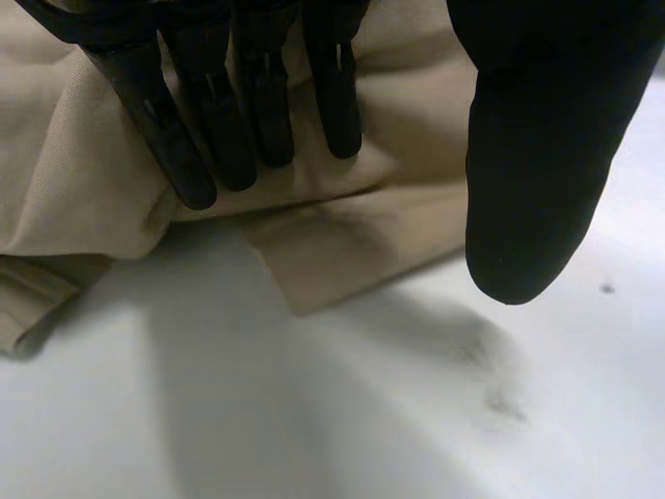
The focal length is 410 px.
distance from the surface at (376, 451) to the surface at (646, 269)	16.7 cm
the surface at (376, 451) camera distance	18.2 cm
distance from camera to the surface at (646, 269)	21.1 cm
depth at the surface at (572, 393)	18.7 cm
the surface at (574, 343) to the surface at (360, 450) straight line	11.6 cm
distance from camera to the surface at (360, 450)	18.3 cm
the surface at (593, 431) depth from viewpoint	17.9 cm
